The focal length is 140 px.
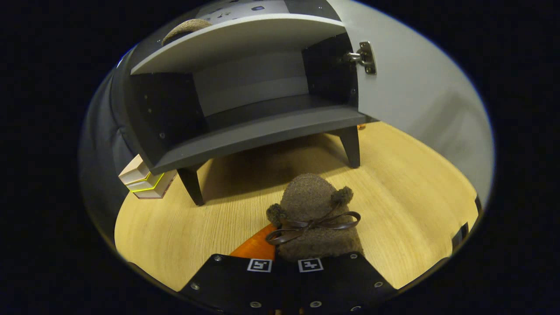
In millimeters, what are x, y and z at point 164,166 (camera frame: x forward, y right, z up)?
(153, -172, -5)

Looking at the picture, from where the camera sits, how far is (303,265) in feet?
0.202

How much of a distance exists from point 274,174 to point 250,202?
0.266 feet

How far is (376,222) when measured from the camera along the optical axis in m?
0.161

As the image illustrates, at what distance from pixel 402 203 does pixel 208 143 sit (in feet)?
1.046

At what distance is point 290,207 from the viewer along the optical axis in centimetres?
13.9

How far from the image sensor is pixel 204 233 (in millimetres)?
187

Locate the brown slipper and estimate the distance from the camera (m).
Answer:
[316,214], 0.124 m

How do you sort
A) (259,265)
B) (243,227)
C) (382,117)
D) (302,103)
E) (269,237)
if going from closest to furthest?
(259,265) < (269,237) < (382,117) < (243,227) < (302,103)

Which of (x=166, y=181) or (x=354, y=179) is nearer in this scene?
(x=354, y=179)

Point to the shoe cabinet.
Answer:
(245, 109)

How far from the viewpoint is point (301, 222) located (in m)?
0.109

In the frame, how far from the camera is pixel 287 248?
3.44 inches

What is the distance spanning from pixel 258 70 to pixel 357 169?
0.393 metres

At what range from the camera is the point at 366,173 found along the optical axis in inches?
9.50

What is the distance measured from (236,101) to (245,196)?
31.4 cm

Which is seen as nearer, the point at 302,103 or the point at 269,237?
the point at 269,237

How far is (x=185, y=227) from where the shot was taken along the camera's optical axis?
197mm

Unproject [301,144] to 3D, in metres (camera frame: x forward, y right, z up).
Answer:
(0.353, 0.041, 0.053)
